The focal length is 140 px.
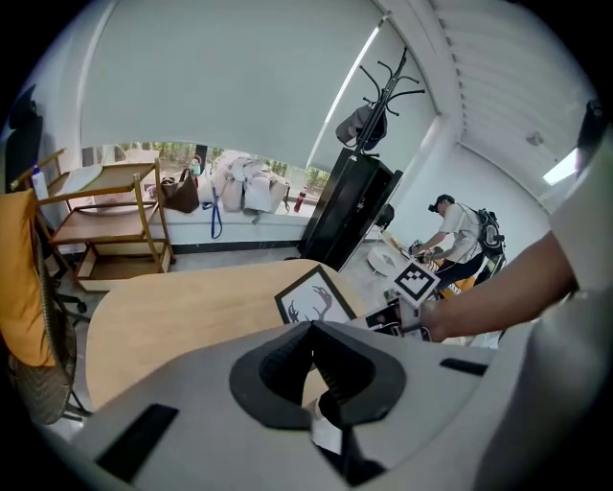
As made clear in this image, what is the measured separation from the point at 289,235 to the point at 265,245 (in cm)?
24.7

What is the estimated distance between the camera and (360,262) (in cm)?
186.4

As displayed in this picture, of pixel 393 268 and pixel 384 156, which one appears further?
pixel 393 268

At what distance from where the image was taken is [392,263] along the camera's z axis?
69.70 inches

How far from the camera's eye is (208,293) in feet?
1.29

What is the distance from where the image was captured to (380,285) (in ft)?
5.37

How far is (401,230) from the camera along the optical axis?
2.35 metres

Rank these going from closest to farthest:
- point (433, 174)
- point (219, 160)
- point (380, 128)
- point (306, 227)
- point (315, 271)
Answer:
point (315, 271)
point (380, 128)
point (219, 160)
point (306, 227)
point (433, 174)

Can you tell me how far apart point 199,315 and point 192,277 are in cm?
14.4

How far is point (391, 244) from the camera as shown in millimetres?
1595

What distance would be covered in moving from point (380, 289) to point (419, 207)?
171.7 centimetres

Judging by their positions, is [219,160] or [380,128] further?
[219,160]

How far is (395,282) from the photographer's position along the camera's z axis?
225 millimetres

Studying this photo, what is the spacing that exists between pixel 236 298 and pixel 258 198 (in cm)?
69.2

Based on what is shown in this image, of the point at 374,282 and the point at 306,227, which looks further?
the point at 374,282

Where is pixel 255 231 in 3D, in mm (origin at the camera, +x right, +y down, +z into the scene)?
(-438, -126, 1134)

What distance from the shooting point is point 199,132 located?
0.63m

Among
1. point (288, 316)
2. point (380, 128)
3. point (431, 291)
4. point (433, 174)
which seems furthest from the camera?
point (433, 174)

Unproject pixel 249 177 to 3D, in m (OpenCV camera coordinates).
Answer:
(-0.396, -0.462, 0.871)

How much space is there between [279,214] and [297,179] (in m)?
0.46

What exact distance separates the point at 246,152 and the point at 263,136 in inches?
6.58

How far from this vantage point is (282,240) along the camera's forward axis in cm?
136.3

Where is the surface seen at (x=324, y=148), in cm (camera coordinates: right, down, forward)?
(13.3, -87.2, 112.5)
